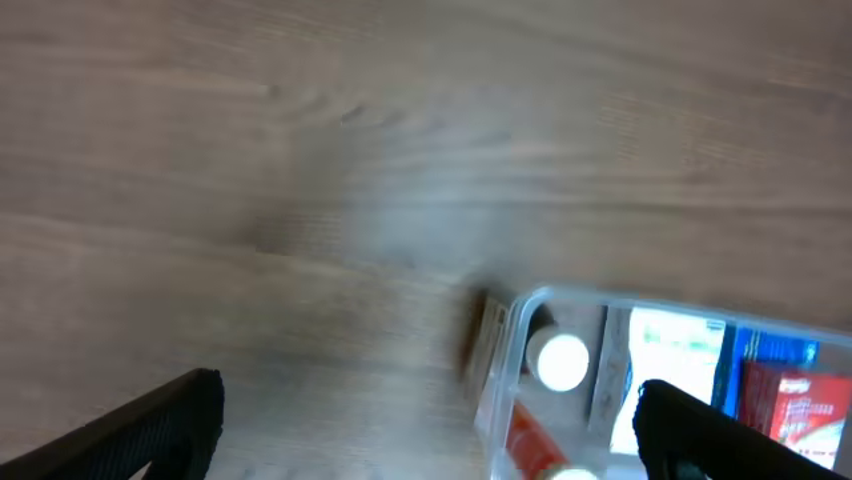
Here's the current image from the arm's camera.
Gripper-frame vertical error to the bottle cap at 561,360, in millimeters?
down: 89
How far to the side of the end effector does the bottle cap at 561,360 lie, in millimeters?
right: 73
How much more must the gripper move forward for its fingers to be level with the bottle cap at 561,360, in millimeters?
112
